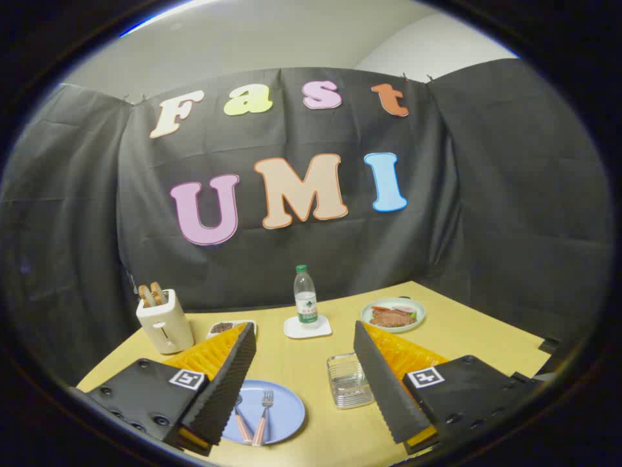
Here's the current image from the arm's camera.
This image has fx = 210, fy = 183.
Along the viewing direction, how far away is the spot at pixel [181, 172] (centimeters)? Reply in plain English. -> Roughly 72.3 cm from the viewpoint.
Work out how far the white toaster near [164, 321] is from the camera's viewpoint. Use centimeters. Reply in plain English. -> About 41.0 cm from the camera.
Judge whether the spot at pixel [357, 199] lies more than 100 cm away from the camera. -> No.
Need the farther of the white coaster near [308, 327] and the spot at pixel [444, 329] from the camera. Reply in plain English. -> The white coaster near [308, 327] is further.
